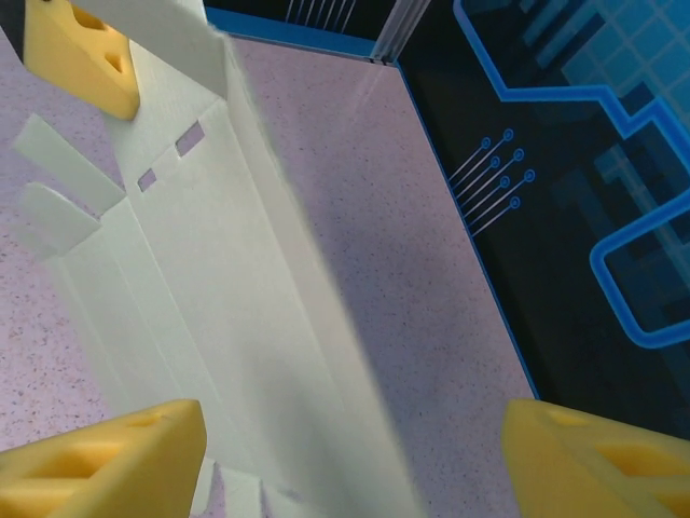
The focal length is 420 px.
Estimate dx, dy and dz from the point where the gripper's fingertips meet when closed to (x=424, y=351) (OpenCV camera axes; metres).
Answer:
(0.097, 0.076, 0.441)

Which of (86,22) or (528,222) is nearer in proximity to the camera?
(86,22)

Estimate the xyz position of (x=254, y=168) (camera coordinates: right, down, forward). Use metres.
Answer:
(-0.025, -0.025, 0.113)

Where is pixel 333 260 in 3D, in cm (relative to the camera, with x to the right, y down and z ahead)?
(-1.7, -0.4, 54.3)

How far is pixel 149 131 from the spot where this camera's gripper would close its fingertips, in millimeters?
122

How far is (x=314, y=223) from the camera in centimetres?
55.9

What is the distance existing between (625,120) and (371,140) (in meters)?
0.346

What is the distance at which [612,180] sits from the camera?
487 mm

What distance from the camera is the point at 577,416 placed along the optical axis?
8.0 cm

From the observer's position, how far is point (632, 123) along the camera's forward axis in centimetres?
46.6

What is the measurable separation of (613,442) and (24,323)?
1.503 feet

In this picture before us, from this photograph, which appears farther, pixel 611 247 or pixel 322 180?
pixel 322 180

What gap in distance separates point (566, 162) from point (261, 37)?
0.523 meters

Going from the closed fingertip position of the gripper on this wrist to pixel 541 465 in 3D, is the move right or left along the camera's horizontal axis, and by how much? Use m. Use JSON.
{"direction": "right", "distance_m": 0.034}

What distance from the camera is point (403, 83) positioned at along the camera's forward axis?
31.23 inches

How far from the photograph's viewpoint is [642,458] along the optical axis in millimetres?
70

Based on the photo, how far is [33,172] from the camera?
445mm

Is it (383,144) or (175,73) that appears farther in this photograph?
(383,144)

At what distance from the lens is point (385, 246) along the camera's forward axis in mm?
588

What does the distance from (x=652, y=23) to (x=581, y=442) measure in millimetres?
552

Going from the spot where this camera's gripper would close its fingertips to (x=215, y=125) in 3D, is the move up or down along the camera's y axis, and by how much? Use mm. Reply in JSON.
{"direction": "up", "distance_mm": 74}

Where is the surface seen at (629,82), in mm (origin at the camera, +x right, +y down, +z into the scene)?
(316, -202, 467)

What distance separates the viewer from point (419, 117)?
2.525 ft

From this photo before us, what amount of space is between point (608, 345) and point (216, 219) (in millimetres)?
521

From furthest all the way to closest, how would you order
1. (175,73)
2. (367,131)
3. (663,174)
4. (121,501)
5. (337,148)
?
(367,131), (337,148), (663,174), (175,73), (121,501)

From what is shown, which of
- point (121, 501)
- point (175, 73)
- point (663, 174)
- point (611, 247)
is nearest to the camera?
point (121, 501)

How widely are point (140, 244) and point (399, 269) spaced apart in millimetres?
421
